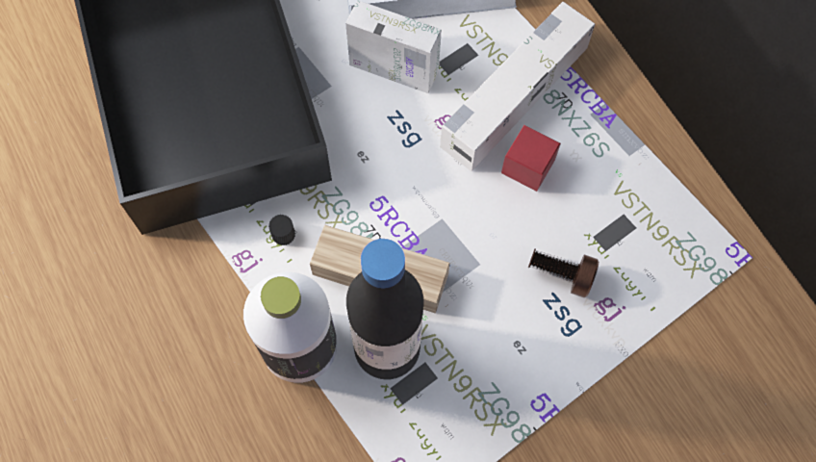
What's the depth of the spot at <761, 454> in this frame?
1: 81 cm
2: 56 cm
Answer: 1: 81 cm
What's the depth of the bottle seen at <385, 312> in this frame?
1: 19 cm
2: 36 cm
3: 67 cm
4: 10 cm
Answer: 3: 67 cm
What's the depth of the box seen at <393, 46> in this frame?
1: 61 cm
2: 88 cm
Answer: 2: 88 cm
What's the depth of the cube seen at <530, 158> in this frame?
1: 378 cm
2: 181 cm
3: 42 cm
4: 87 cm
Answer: 4: 87 cm
